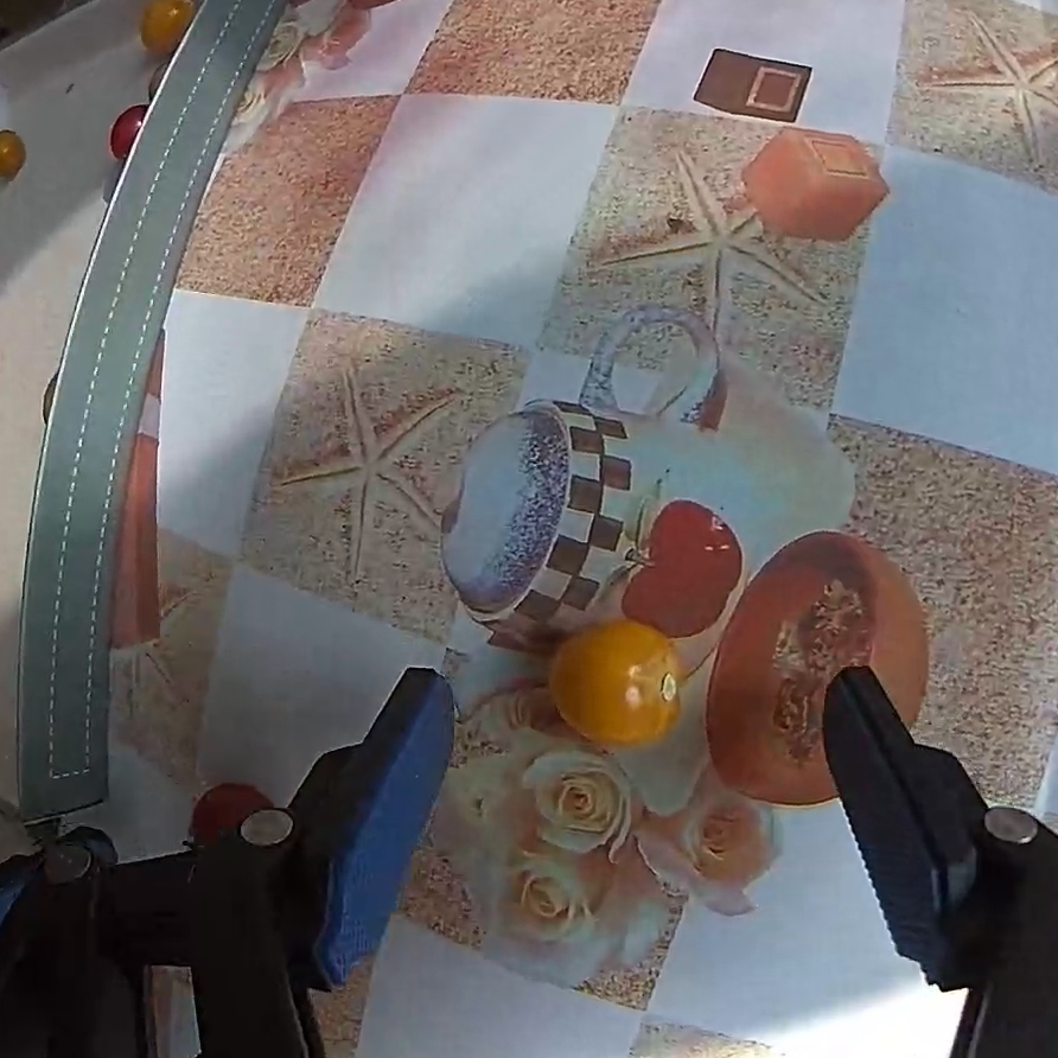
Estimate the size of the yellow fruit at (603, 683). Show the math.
Actual size: about 2.3 cm
Endpoints: (549, 683), (679, 683)
Size in pixels = 679 - 549 = 130 px
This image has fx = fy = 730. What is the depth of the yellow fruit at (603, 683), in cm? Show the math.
Depth = focal length * actual size / size in pixels = 730 * 2.3 / 130 = 12.9 cm
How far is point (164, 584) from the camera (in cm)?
16.8
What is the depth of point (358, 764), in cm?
8.9
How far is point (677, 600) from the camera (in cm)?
14.2
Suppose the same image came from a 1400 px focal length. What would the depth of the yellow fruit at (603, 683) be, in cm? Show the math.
Depth = focal length * actual size / size in pixels = 1400 * 2.3 / 130 = 24.8 cm
